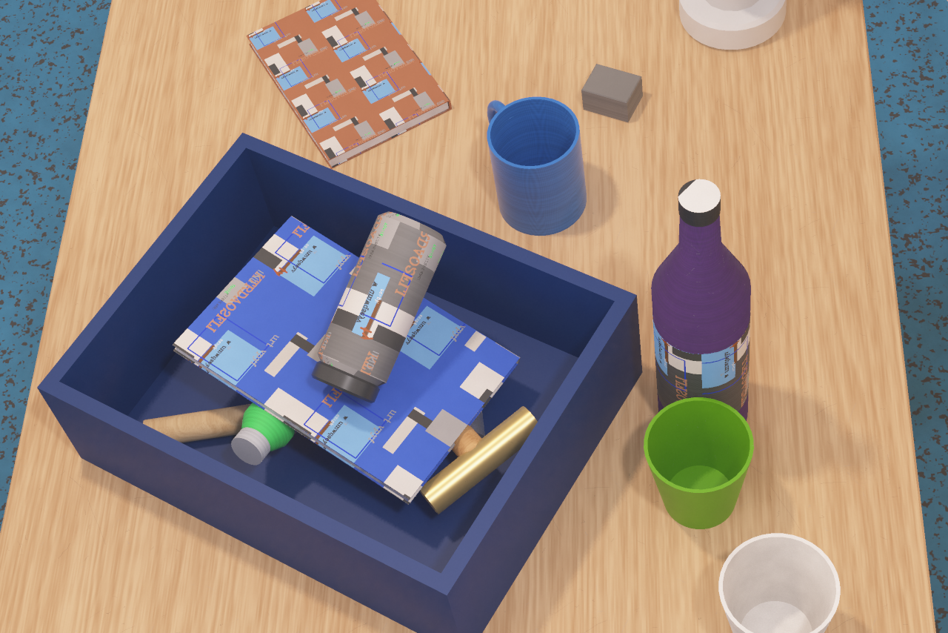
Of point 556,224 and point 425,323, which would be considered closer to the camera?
point 425,323

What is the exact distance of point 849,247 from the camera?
1.561m

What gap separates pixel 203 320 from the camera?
1.464 meters

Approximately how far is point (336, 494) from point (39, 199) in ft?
4.271

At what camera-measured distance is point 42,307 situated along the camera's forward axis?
2504mm

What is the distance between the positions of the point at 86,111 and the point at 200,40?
3.159 feet

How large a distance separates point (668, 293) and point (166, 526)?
1.598 ft

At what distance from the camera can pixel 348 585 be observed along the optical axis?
4.603 ft

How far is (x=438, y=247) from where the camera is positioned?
140.7 cm

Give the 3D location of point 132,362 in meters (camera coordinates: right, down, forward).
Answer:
(-0.299, 0.041, 1.524)

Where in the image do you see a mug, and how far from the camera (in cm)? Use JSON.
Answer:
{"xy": [535, 144], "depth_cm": 162.3}

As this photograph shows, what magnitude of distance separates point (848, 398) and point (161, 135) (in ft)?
2.380

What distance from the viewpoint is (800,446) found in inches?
57.32

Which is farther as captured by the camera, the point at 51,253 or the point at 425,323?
the point at 51,253

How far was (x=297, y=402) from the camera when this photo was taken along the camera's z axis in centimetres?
143.1

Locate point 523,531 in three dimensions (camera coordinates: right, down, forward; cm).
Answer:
(3.9, 17.2, 139.0)

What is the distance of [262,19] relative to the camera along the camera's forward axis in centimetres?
180.6

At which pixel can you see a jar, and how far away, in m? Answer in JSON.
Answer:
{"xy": [378, 305], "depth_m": 1.388}

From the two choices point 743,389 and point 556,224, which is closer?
point 743,389
